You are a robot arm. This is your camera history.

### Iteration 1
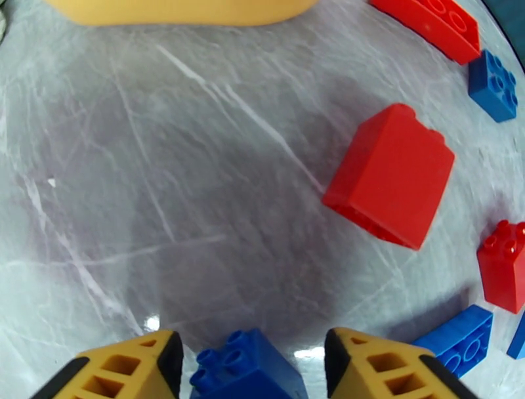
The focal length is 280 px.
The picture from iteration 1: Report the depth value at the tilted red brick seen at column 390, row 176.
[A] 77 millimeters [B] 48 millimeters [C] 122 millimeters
[A] 77 millimeters
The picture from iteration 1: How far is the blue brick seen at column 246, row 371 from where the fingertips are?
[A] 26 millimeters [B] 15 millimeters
[B] 15 millimeters

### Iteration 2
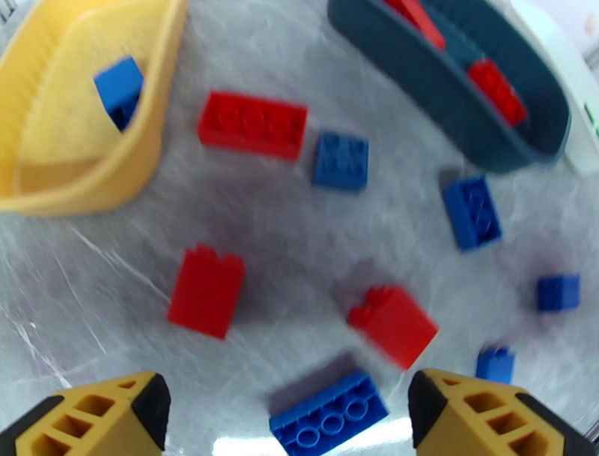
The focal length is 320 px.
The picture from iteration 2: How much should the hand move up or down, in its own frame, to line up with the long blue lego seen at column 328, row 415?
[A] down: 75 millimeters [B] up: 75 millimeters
[A] down: 75 millimeters

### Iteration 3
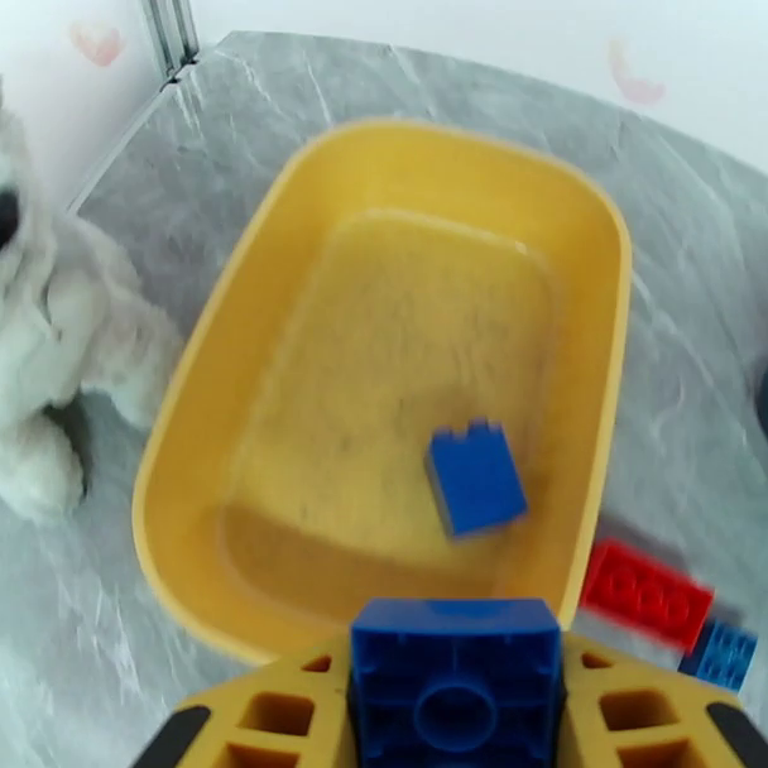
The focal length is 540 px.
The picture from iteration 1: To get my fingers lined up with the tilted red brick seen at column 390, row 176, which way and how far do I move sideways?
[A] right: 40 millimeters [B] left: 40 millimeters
[A] right: 40 millimeters

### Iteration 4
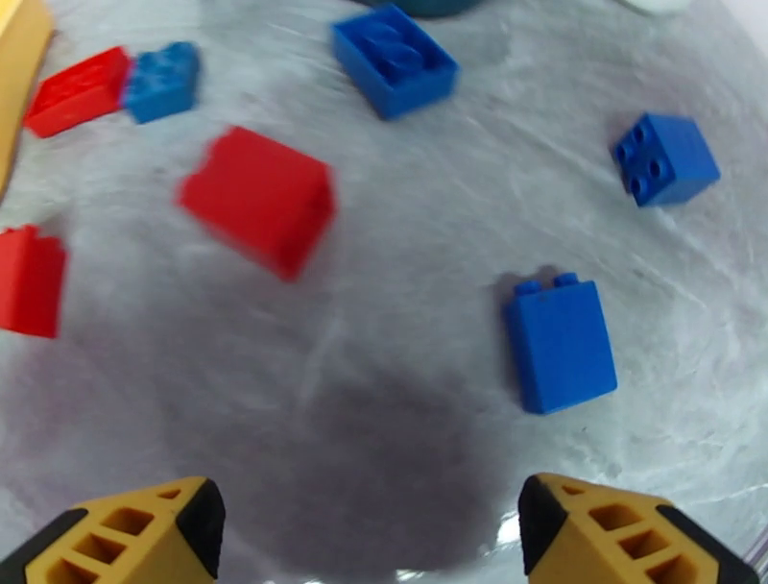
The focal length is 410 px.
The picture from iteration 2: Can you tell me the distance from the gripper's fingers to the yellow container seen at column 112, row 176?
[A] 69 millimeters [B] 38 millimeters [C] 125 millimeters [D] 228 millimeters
[C] 125 millimeters
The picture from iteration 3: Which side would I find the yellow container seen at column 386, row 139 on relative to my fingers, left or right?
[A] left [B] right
[A] left
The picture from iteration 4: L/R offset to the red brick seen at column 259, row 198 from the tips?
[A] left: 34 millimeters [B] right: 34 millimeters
[A] left: 34 millimeters
